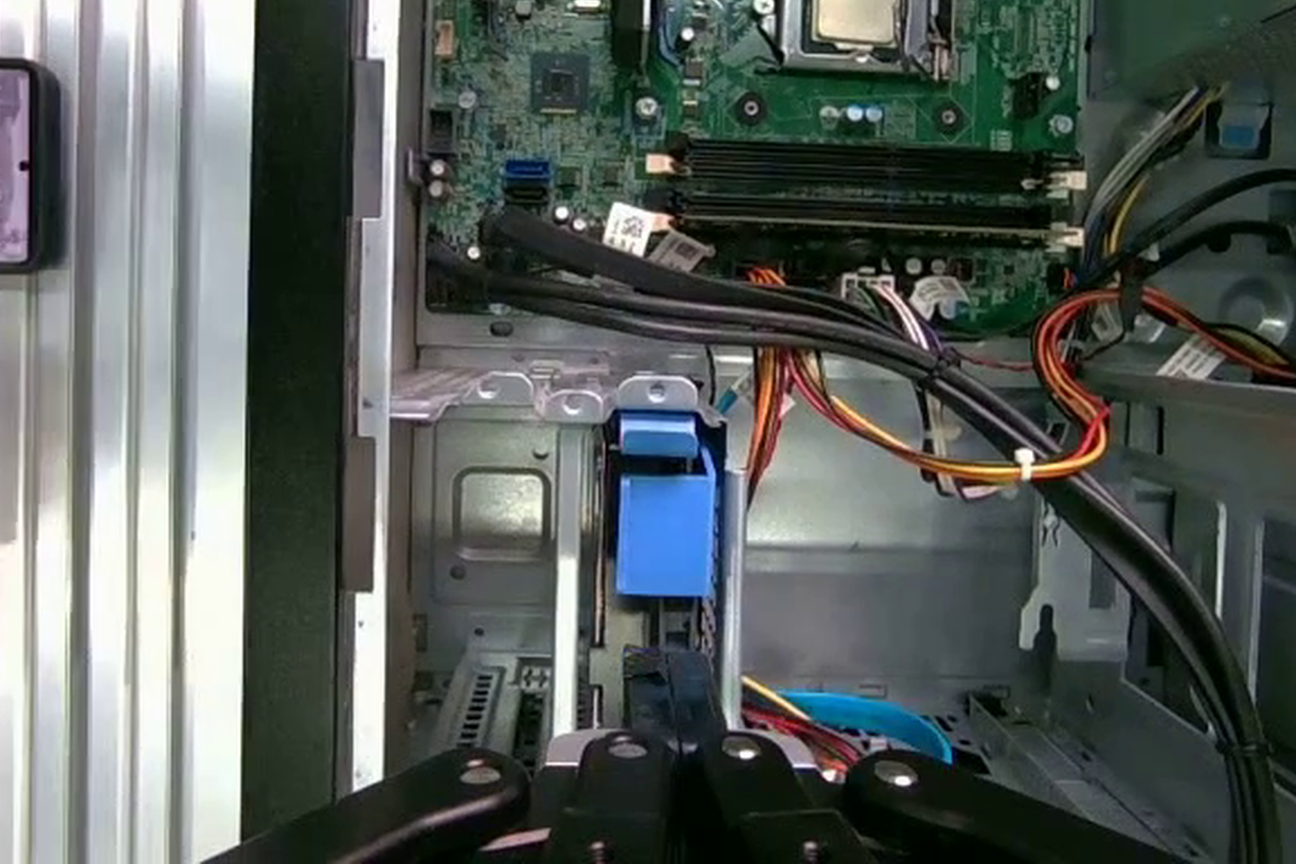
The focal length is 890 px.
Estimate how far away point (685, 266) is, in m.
0.276
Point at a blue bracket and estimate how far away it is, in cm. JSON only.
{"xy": [667, 509], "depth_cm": 19.3}
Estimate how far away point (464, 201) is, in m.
0.329
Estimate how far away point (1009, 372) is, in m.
0.341
